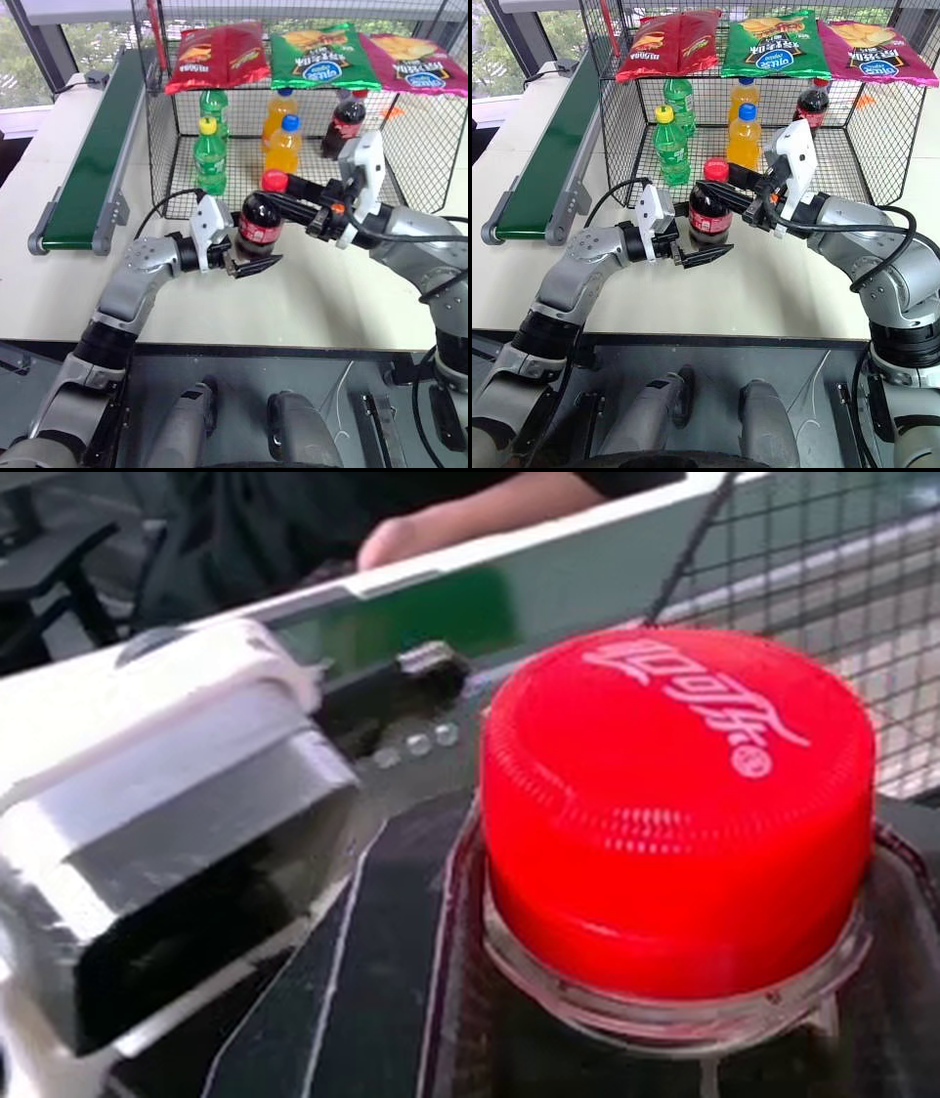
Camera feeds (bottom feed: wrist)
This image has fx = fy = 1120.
- the red cap at [673, 803] physical width: 1.1 inches.
- the red cap at [673, 803] observed depth: 2.9 inches.
